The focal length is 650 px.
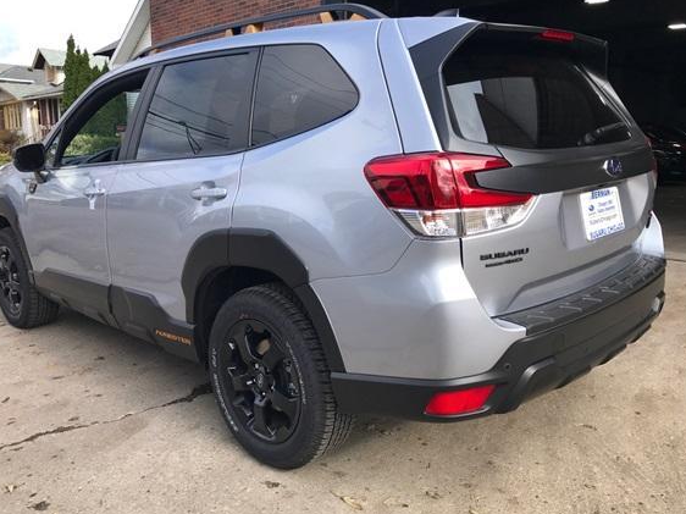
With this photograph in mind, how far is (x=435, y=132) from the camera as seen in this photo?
226 centimetres

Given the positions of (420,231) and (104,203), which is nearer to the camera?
(420,231)

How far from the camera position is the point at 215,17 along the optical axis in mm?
10546

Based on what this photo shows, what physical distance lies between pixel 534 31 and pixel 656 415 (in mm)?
2021

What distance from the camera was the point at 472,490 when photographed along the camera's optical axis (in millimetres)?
2732

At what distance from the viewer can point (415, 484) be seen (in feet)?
9.14

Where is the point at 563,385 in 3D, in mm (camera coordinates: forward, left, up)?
(2536, -847, -492)

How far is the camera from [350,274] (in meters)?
2.36

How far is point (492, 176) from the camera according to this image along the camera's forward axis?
2.25 meters

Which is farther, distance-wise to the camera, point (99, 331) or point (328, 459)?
point (99, 331)

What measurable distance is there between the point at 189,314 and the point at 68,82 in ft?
84.6

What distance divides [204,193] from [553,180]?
1.48m

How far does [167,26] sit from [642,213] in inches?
415

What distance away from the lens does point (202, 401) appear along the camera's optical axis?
12.0 ft

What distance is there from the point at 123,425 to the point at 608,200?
257cm

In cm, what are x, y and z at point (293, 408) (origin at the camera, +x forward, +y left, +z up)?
(273, 21, -63)

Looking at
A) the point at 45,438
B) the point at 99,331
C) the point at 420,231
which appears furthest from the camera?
the point at 99,331

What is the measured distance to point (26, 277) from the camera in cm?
468

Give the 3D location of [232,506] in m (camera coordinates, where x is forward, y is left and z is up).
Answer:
(2.64, 0.45, -1.00)

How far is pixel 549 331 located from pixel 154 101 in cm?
234

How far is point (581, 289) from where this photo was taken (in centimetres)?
262

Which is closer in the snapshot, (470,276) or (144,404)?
(470,276)

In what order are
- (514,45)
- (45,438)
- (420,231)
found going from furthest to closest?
(45,438)
(514,45)
(420,231)
